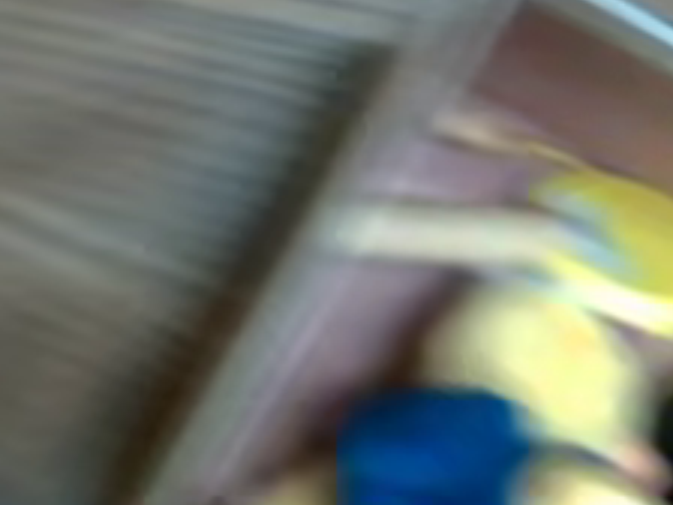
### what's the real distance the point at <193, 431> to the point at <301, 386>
~0.032 m

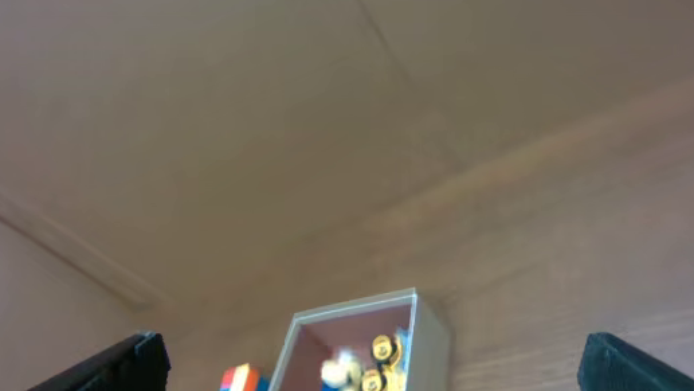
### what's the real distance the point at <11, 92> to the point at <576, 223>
~0.923 m

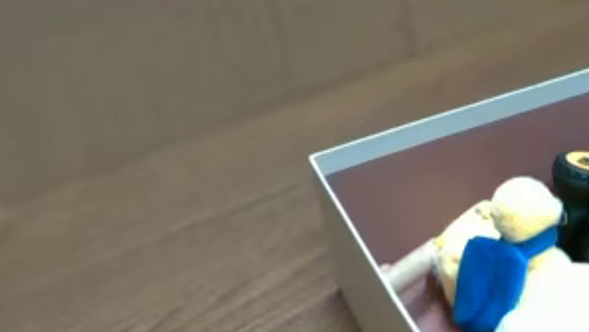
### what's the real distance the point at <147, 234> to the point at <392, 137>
~0.228 m

